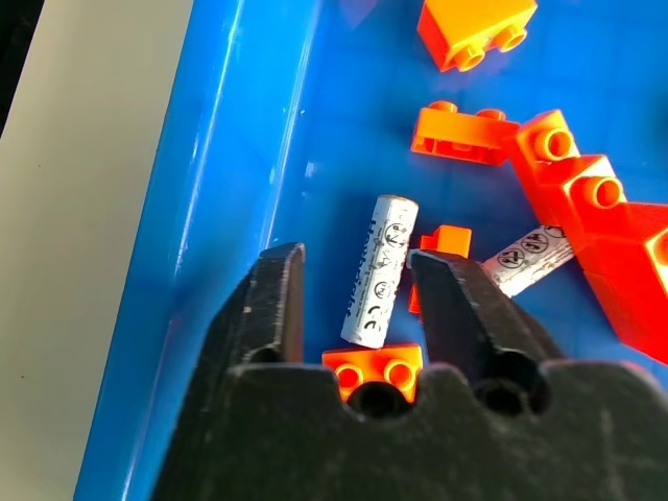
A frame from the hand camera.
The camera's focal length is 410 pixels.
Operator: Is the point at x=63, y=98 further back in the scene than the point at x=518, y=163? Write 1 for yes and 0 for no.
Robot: 1
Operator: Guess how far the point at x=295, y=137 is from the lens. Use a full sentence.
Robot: The depth of the point at x=295, y=137 is 140 millimeters.
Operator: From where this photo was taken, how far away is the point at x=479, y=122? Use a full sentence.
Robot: From the viewpoint of this photo, the point at x=479, y=122 is 125 millimeters away.
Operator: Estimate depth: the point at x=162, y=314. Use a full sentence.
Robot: The distance between the camera and the point at x=162, y=314 comes out to 74 millimeters.
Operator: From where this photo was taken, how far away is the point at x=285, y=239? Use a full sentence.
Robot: The z-distance from the camera to the point at x=285, y=239 is 135 millimeters.
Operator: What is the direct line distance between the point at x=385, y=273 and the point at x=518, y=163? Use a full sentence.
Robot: Taking depth into account, the point at x=385, y=273 and the point at x=518, y=163 are 51 millimeters apart.
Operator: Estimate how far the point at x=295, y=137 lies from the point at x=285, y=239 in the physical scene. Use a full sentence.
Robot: The 3D distance between the point at x=285, y=239 and the point at x=295, y=137 comes to 35 millimeters.
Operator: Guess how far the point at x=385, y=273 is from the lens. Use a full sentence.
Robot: The point at x=385, y=273 sits 125 millimeters from the camera.
